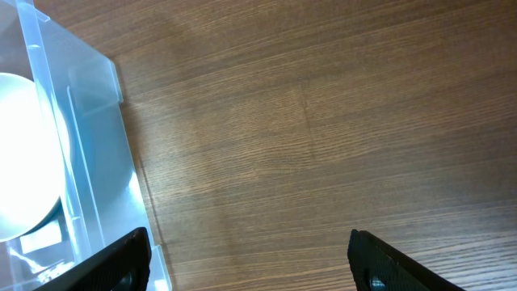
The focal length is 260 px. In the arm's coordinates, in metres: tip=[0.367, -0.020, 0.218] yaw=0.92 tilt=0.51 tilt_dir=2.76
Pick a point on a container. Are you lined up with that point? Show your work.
Container: pixel (98, 212)
Where the gripper would land: (285, 185)
Offset right in the image: about -0.176 m
Offset up in the image: about -0.022 m
Image right, in the arm's axes = (cos(yaw), sin(yaw)) = (cos(0.92), sin(0.92)) = (0.606, 0.796)
Image up, in the arm's axes = (-sin(yaw), cos(yaw)) = (-0.796, 0.606)
Move = offset right * image right + offset up * image up = -0.176 * (0.606, 0.796) + (-0.022) * (-0.796, 0.606) = (-0.089, -0.153) m
Target = tip + move = (0.367, -0.020) + (-0.089, -0.153) = (0.278, -0.173) m
Distance to move = sqrt((-0.089)^2 + (-0.153)^2) = 0.177 m
Lined up (within 0.02 m)? 0.177 >= 0.02, so no
